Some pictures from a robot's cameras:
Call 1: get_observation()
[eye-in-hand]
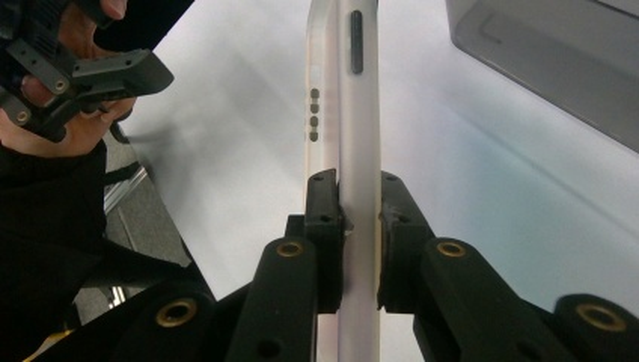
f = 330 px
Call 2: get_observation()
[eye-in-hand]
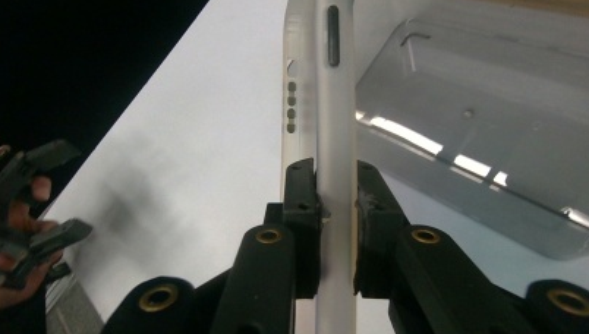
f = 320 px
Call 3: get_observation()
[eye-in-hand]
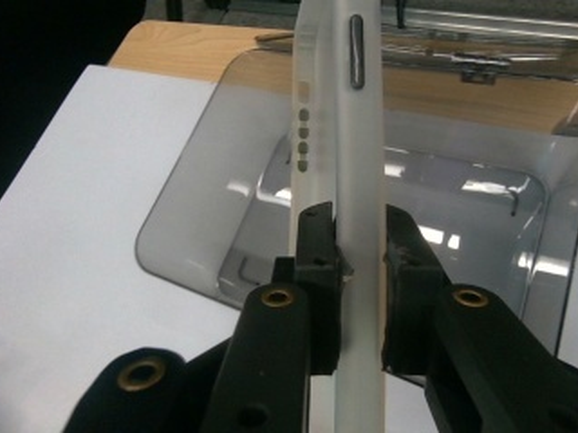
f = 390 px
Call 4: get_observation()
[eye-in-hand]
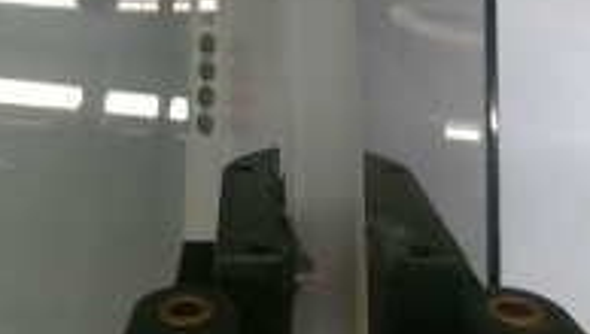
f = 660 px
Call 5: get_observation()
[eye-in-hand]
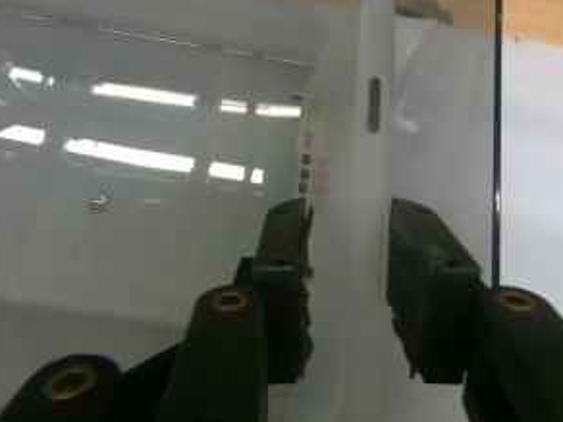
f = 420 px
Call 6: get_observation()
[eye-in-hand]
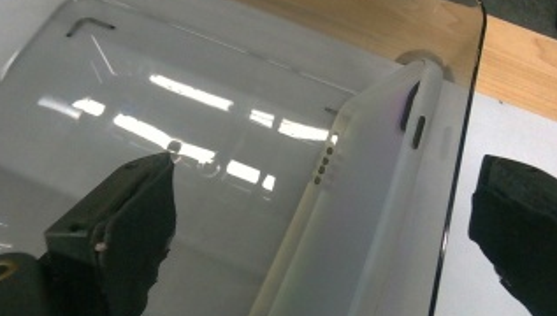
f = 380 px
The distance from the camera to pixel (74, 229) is 6.4 cm.
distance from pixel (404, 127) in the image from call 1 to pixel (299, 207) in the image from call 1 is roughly 11.1 cm
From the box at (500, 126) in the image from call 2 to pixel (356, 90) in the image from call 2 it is 13.5 cm.
